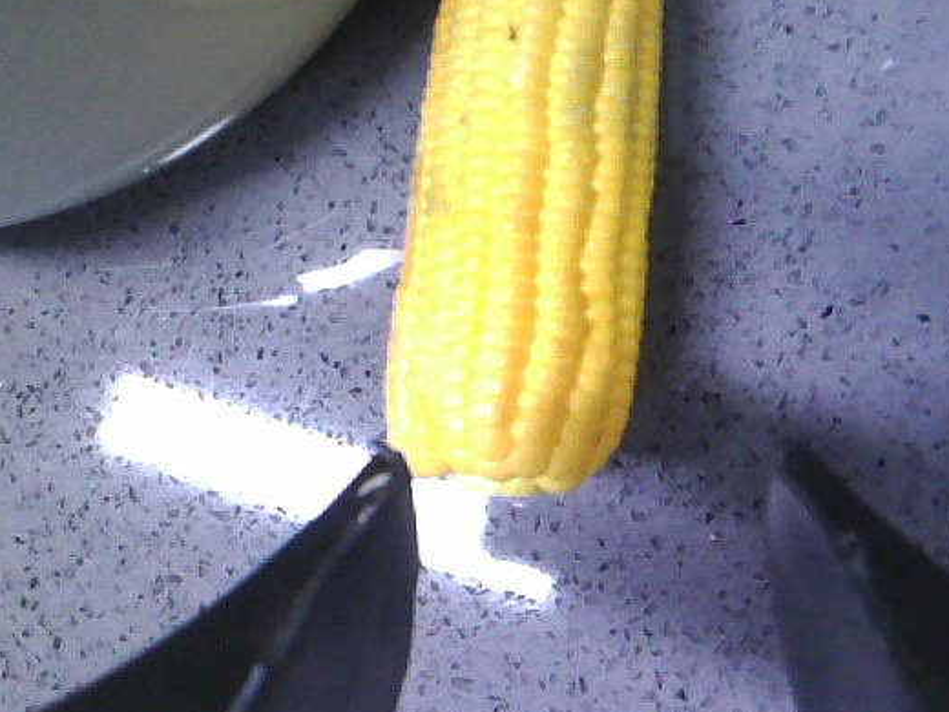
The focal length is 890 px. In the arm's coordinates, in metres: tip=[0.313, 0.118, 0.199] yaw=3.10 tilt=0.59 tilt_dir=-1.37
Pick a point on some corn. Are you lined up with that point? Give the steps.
Corn: at (521, 291)
Where the gripper would land: (650, 486)
Offset right in the image ≈ -0.016 m
Offset up in the image ≈ 0.035 m
Image right, in the arm's axes = (cos(yaw), sin(yaw)) = (cos(3.10), sin(3.10)) = (-0.999, 0.042)
Image up, in the arm's axes = (-sin(yaw), cos(yaw)) = (-0.042, -0.999)
Move = offset right × image right + offset up × image up = -0.016 × (-0.999, 0.042) + 0.035 × (-0.042, -0.999) = (0.015, -0.036) m
New position = tip + move = (0.313, 0.118) + (0.015, -0.036) = (0.328, 0.082) m
Distance to move = √(0.015² + (-0.036)²) = 0.039 m
Lined up (within 0.02 m)? 0.039 ≥ 0.02, so no
